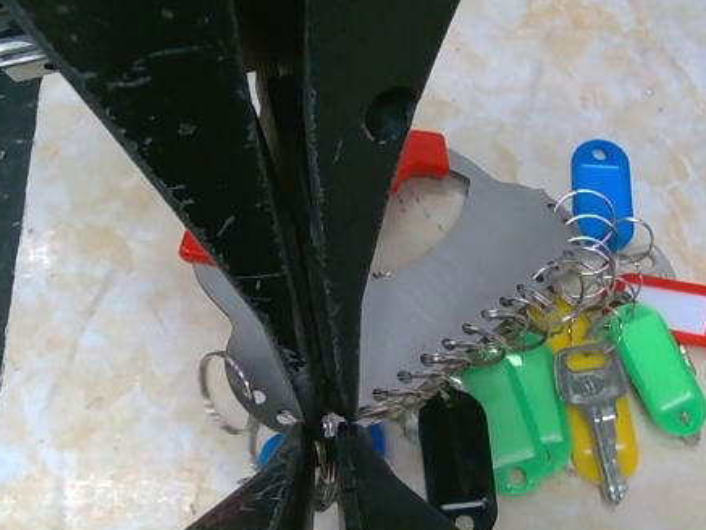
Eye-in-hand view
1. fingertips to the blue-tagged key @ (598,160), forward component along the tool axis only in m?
0.130 m.
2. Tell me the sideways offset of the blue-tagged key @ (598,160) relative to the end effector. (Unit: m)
Right 0.101 m.
